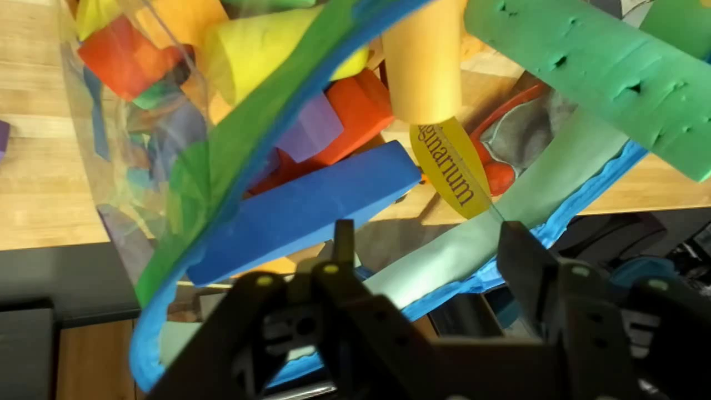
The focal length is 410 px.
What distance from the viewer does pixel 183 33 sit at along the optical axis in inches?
7.24

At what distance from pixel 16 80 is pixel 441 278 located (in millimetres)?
382

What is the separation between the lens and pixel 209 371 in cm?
8.2

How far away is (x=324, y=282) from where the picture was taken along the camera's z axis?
0.378 ft

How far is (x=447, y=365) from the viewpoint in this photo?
0.077 metres

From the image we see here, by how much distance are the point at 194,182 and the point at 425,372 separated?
0.093 m

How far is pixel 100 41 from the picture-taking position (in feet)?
0.717

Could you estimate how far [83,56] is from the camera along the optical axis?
0.220m

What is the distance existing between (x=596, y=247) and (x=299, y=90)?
394.3cm

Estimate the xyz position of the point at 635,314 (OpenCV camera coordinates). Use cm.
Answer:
(7.7, 3.2, 11.3)

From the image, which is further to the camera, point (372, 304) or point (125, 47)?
point (125, 47)

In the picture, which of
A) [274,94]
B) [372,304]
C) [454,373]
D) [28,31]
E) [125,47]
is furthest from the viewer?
[28,31]

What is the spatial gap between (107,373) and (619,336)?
240.8cm

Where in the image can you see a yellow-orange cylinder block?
(422, 66)

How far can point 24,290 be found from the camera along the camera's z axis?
6.059ft

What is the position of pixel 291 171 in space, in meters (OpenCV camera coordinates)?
(-0.043, -0.019, 0.272)

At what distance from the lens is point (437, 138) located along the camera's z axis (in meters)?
0.396

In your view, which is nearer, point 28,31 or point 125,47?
point 125,47
